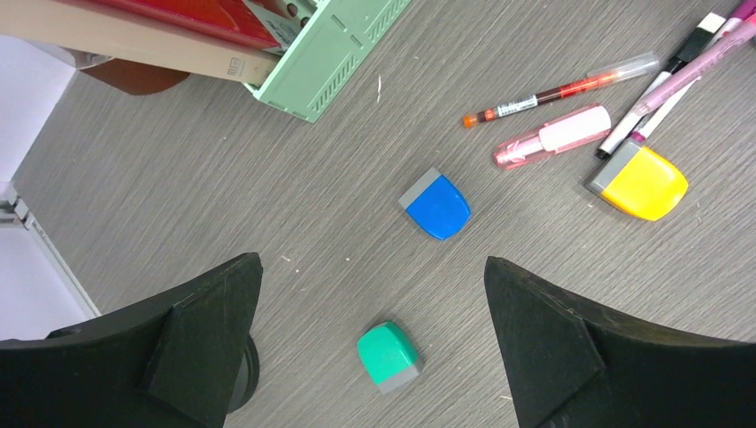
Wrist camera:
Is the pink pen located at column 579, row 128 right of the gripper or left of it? right
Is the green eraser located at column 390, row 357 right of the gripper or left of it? right
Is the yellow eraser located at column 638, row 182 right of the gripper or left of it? right
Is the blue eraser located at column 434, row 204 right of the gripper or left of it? right
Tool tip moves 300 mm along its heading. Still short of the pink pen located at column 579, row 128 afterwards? No.
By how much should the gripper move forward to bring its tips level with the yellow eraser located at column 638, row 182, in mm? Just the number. 107
